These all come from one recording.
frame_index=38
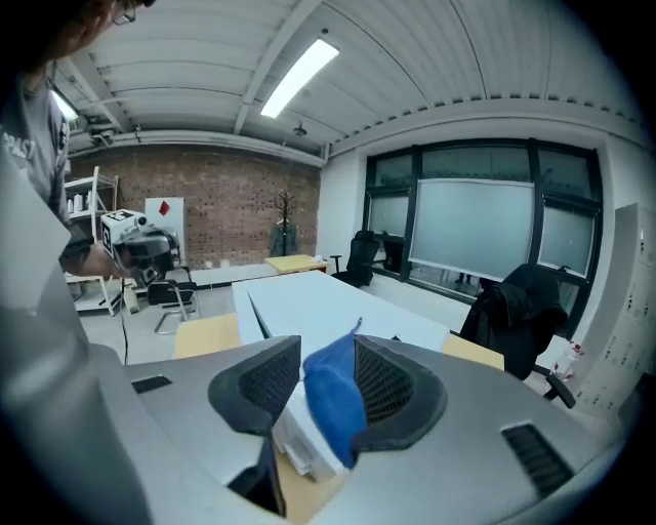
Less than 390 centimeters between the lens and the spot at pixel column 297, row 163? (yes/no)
Yes.
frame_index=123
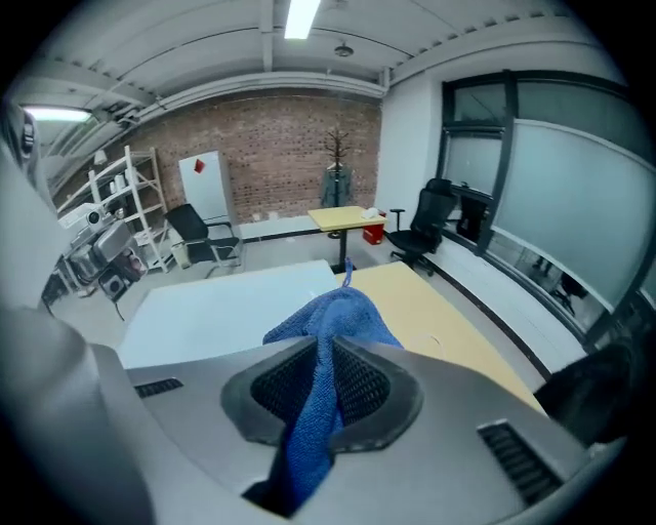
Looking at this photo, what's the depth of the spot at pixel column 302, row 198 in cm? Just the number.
261
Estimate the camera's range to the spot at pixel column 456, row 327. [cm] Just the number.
38
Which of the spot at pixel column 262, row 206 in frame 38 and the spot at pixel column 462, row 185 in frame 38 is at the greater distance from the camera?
spot at pixel column 262, row 206 in frame 38
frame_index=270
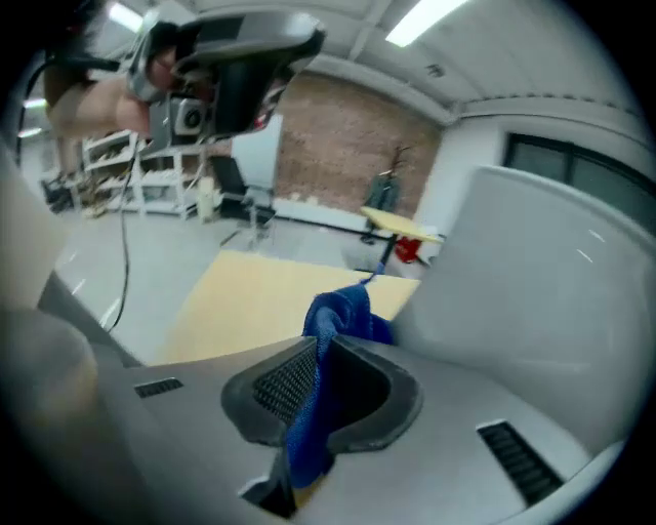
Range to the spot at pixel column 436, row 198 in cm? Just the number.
222
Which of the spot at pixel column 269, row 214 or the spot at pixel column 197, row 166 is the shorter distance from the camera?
spot at pixel column 269, row 214
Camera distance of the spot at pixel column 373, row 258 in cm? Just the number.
222
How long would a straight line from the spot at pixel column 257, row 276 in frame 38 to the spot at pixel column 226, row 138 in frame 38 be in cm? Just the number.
250
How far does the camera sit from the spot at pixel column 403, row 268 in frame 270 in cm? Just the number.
222
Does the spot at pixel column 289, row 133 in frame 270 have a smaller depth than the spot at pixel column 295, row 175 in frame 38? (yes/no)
Yes.
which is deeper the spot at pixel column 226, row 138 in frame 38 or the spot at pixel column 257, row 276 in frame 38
spot at pixel column 257, row 276 in frame 38
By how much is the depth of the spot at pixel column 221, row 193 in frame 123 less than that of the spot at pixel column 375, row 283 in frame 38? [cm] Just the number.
80
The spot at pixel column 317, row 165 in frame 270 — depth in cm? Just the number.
223
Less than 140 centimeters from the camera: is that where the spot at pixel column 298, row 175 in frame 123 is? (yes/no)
No.
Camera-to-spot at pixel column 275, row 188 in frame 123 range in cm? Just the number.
240
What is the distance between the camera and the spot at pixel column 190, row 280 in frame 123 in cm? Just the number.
180
